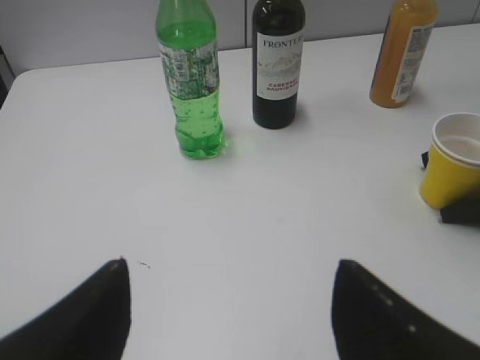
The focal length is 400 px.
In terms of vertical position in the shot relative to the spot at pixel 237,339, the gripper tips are further up.
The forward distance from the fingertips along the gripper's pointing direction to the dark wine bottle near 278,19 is 14.0 in.
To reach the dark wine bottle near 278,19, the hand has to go right.
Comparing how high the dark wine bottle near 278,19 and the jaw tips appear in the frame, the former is higher.
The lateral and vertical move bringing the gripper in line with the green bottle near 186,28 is 1.5 in to the left and 3.1 in up.
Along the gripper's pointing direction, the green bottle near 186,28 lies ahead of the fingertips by 12.2 in.
